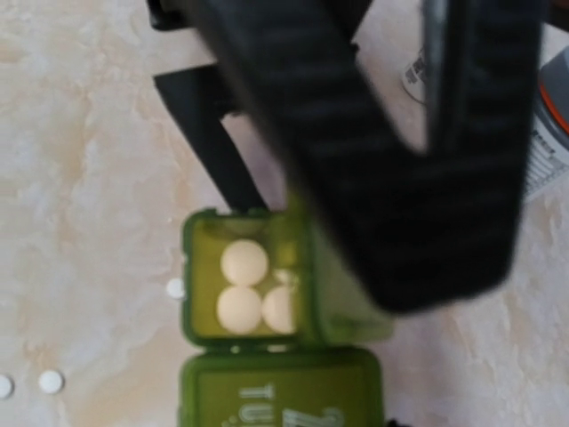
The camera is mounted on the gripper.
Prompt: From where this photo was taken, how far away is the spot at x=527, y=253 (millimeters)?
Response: 273 millimeters.

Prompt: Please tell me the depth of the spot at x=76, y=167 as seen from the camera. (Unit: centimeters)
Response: 19.2 centimeters.

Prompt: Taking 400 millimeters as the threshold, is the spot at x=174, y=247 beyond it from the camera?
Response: No.

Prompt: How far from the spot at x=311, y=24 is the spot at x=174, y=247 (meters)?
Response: 0.165 meters.

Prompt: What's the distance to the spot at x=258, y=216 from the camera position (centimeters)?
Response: 9.5 centimeters.

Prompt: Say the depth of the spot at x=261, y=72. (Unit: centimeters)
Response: 3.9 centimeters.

